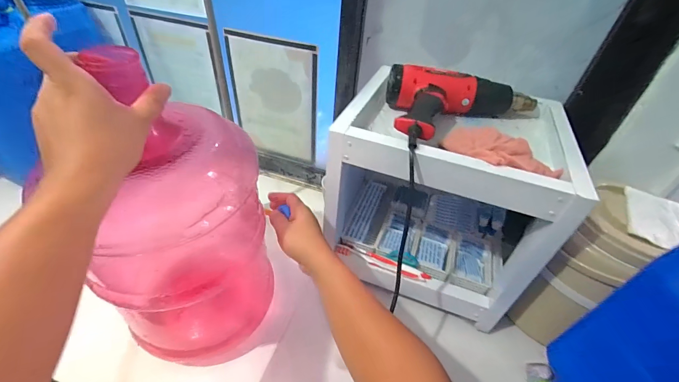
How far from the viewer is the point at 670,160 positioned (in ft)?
1.931

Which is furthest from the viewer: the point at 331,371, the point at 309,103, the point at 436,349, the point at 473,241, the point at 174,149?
the point at 309,103

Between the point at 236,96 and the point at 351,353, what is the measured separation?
0.677 meters

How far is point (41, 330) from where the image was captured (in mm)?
221

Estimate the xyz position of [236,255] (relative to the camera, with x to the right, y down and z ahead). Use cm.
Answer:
(-17.9, 11.2, 54.2)

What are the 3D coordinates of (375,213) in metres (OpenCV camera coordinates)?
(0.082, 0.053, 0.723)

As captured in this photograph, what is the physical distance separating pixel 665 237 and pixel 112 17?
3.981 feet

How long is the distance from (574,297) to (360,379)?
378 millimetres

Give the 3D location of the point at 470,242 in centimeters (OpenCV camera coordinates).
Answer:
(27.9, 10.9, 66.5)

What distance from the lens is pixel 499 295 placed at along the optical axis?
538mm

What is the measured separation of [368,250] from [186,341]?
35.5 cm

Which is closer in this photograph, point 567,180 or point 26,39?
point 26,39

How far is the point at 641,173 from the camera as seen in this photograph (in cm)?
70.4

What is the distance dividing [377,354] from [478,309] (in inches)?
11.79

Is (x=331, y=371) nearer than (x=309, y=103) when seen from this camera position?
Yes

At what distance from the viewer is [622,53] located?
499 millimetres

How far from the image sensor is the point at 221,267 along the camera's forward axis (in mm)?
533

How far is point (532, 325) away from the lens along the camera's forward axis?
0.900m

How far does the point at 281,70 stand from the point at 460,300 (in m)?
0.623

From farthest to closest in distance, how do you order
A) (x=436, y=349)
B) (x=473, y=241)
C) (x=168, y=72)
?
1. (x=168, y=72)
2. (x=473, y=241)
3. (x=436, y=349)

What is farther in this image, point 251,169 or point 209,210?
point 251,169

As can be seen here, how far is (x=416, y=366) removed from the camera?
35.2cm

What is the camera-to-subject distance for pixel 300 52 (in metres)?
0.689
